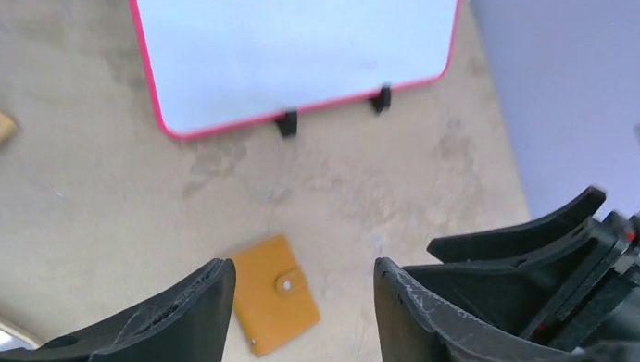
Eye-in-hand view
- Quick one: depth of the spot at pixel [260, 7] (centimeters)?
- about 39.4 centimeters
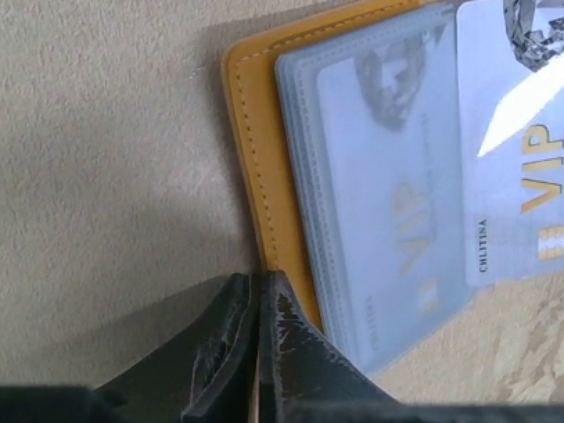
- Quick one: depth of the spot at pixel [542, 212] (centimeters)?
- about 17.0 centimeters
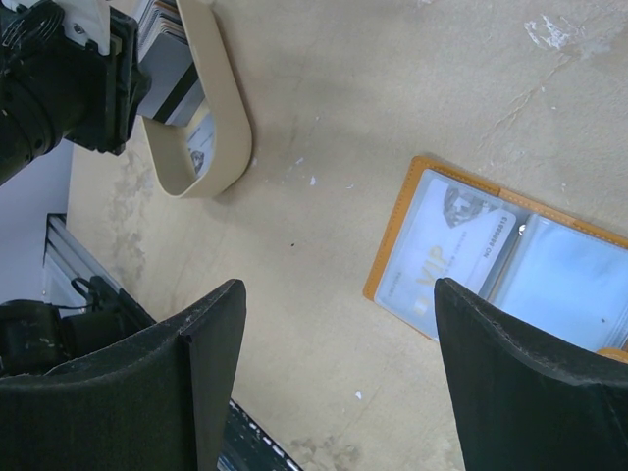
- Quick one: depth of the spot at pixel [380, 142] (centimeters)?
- about 28.9 centimeters
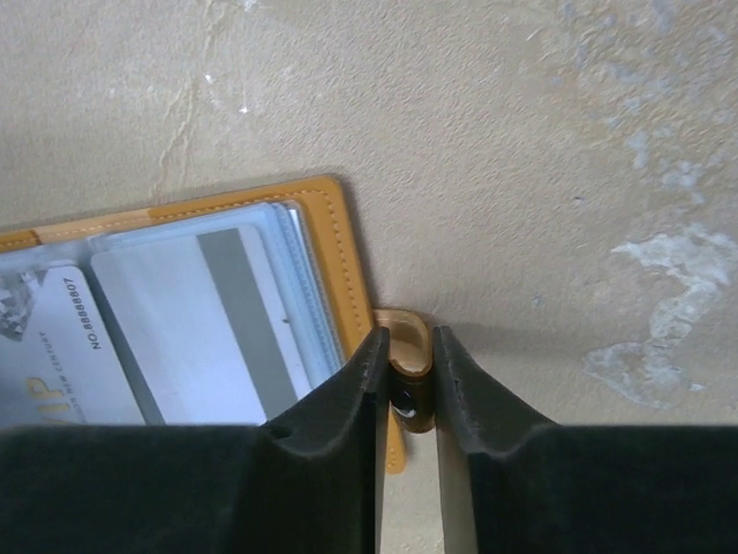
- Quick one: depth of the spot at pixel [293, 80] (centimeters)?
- about 13.6 centimeters
